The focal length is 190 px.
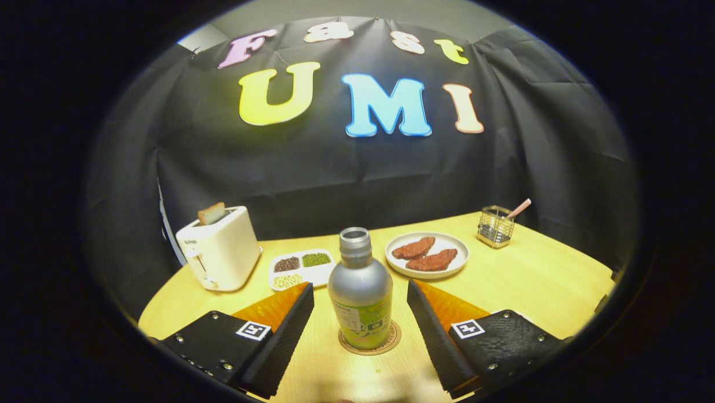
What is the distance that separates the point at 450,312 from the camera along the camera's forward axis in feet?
0.27

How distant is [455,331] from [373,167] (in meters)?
0.59

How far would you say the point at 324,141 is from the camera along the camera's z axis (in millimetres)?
566

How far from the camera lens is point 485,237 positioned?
397 millimetres

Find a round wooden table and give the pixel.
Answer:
(529, 278)

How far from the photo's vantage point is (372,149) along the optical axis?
60.1 cm

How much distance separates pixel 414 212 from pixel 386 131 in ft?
1.14

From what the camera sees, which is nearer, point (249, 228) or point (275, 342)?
point (275, 342)

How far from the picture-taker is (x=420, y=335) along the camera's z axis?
181 millimetres

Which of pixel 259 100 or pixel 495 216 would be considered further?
pixel 259 100

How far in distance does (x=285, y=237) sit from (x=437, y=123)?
729 millimetres

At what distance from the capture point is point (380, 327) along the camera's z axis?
0.15m

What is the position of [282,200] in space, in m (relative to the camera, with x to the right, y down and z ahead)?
(-0.240, -0.007, 0.576)

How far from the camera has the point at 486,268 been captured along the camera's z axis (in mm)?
302

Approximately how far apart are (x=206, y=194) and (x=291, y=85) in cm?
52.6

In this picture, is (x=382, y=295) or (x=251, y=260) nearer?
(x=382, y=295)

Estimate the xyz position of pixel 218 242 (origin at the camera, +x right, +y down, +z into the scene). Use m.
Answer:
(-0.236, 0.074, 0.249)

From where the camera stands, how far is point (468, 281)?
277mm

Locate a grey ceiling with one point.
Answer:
(356, 10)
